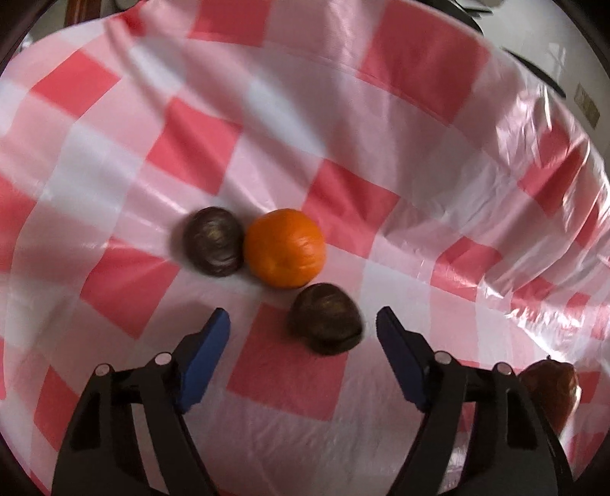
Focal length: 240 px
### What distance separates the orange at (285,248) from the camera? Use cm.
12.3 cm.

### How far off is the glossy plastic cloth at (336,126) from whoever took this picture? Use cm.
12.4 cm.

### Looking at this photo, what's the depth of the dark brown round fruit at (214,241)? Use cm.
12.7 cm.

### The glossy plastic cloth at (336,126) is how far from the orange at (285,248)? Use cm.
7.7 cm.

